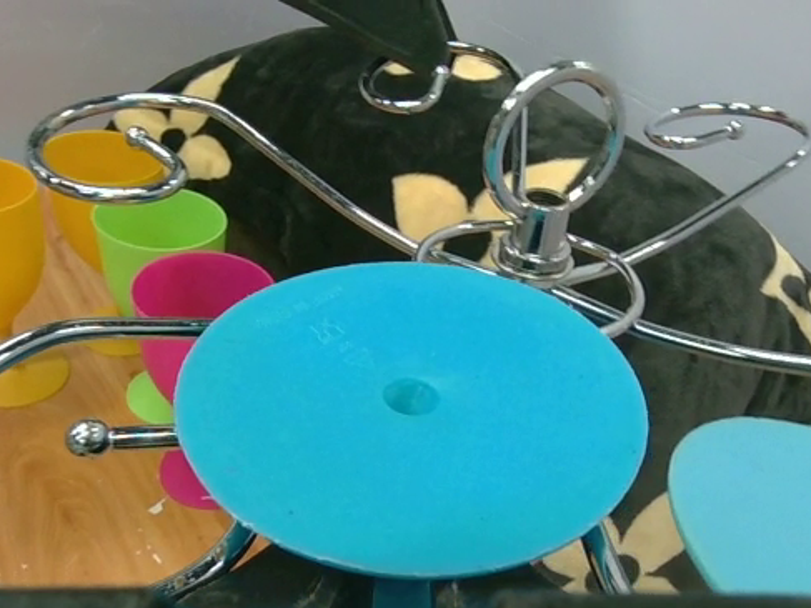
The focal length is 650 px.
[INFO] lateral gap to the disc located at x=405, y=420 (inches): 0.1 right
